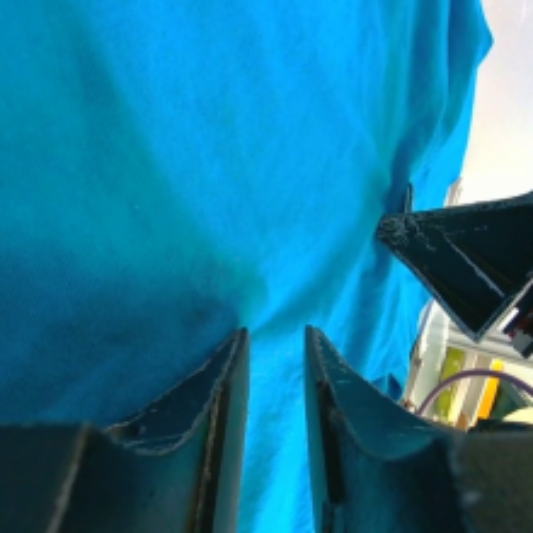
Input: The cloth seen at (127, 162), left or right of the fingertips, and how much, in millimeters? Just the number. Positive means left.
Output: 29
